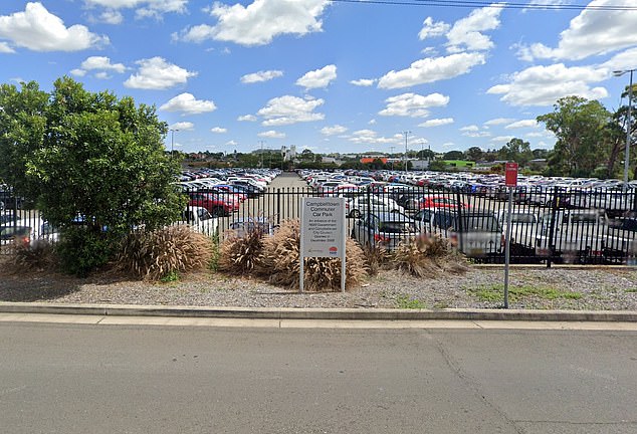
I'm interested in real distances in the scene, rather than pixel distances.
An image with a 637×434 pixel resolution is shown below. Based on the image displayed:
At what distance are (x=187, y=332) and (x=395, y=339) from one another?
271 centimetres

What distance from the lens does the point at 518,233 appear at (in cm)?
1008

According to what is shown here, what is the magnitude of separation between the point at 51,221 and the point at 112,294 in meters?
1.77

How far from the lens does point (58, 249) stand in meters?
7.41

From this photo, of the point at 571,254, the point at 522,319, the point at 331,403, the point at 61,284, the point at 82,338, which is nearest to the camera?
the point at 331,403

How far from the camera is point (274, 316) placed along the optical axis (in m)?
5.69

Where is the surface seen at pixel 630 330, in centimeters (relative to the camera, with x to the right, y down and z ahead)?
(435, 158, 538)

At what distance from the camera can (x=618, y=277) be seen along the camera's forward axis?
7895mm

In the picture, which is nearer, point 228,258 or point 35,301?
point 35,301

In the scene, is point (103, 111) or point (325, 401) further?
point (103, 111)

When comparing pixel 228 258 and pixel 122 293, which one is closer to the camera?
pixel 122 293

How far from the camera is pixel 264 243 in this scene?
782 centimetres

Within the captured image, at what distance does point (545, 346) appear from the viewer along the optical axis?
15.6 feet

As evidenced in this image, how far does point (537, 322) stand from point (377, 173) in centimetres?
7311

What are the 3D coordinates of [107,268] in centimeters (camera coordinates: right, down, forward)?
(-416, 102, 759)

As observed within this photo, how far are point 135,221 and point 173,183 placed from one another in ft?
3.40

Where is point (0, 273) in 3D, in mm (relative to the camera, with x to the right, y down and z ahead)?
(-6230, 1112, 7559)

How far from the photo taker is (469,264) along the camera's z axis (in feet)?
28.4

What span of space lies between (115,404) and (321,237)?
4.11m

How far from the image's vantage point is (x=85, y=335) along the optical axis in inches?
194

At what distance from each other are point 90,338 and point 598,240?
34.7 ft

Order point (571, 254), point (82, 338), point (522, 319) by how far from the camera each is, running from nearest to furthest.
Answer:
point (82, 338) → point (522, 319) → point (571, 254)

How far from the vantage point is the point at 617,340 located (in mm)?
4992
